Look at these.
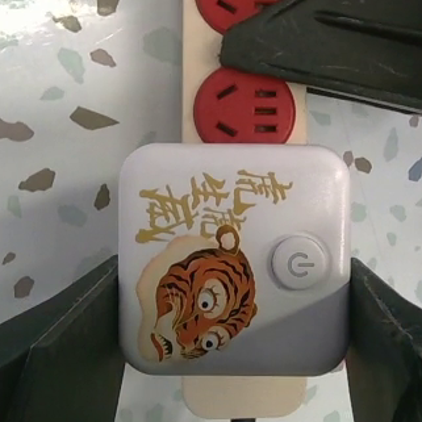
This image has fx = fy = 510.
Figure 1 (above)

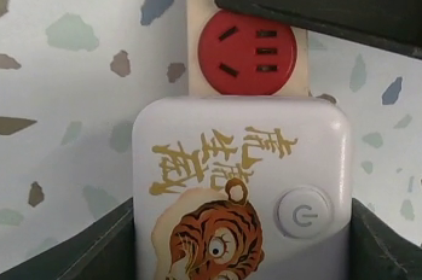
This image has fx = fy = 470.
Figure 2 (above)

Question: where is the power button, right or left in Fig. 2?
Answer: right

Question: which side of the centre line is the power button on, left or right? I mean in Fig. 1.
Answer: right

